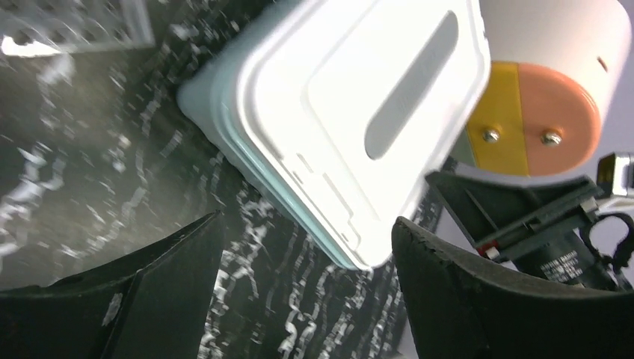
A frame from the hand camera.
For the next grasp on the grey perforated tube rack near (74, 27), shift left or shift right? left
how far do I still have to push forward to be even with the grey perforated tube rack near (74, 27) about 15.6cm
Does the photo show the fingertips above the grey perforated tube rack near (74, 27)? no
